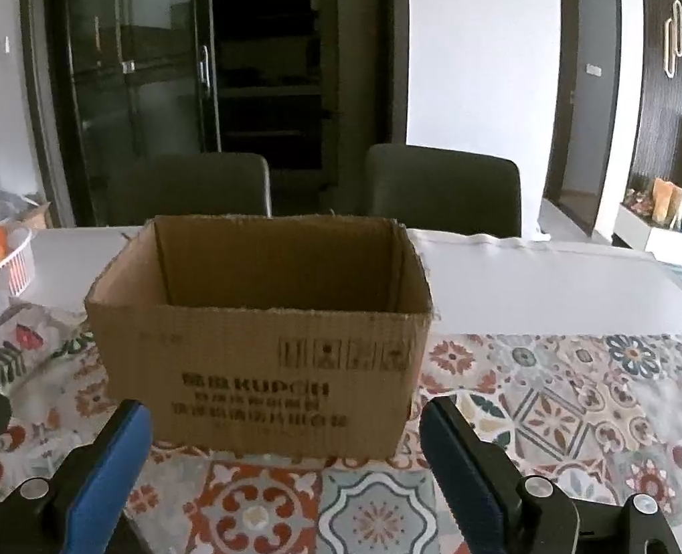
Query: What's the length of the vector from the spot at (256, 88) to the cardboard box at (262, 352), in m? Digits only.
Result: 1.54
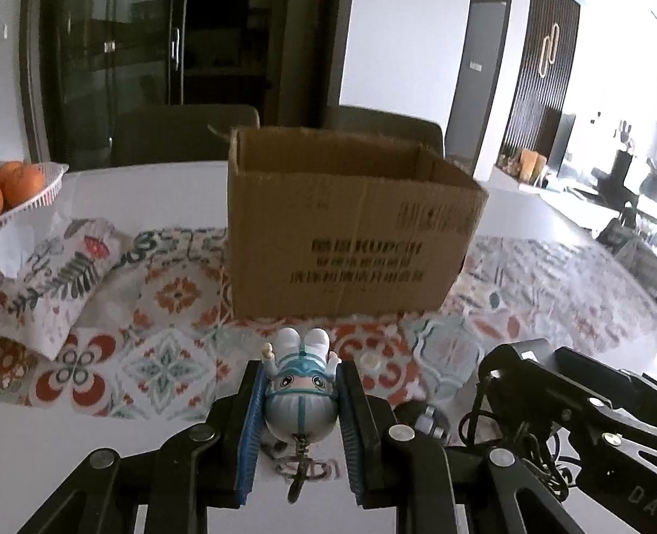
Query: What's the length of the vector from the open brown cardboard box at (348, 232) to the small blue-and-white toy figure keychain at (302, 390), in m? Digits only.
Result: 0.19
